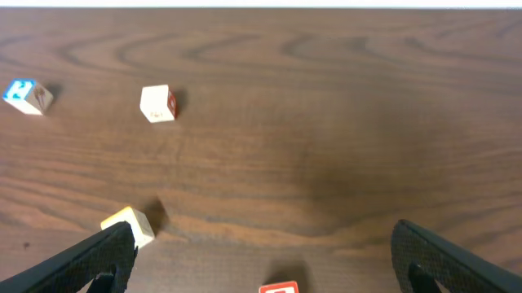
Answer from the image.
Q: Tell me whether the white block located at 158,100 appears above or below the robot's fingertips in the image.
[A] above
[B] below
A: [A] above
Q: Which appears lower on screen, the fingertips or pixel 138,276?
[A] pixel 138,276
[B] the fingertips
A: [A] pixel 138,276
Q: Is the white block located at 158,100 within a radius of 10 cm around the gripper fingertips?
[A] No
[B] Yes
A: [A] No
